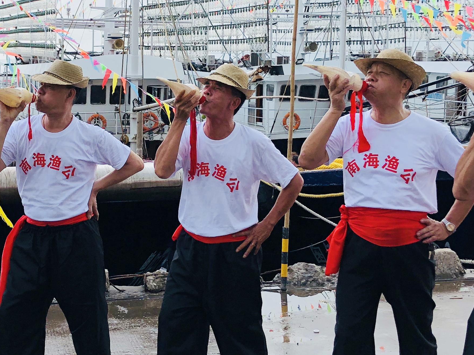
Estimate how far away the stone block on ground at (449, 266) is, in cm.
650.0
